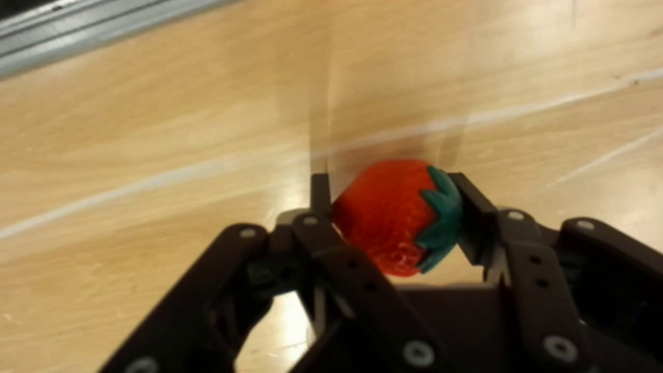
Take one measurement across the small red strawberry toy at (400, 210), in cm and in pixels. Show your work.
True size ≈ 4.4 cm
Edges: (361, 173), (446, 254)
Size in the image = √((446 − 361)² + (254 − 173)²) = 117 px
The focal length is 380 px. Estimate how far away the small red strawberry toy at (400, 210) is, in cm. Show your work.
Distance from the camera = focal length × true size / size in the image = 380 × 4.4 / 117 = 14.3 cm
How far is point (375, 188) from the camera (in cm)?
14.3
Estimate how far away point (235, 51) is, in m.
0.13
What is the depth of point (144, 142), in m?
0.15
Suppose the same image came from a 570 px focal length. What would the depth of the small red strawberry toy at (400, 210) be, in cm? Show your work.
Distance from the camera = focal length × true size / size in the image = 570 × 4.4 / 117 = 21.4 cm
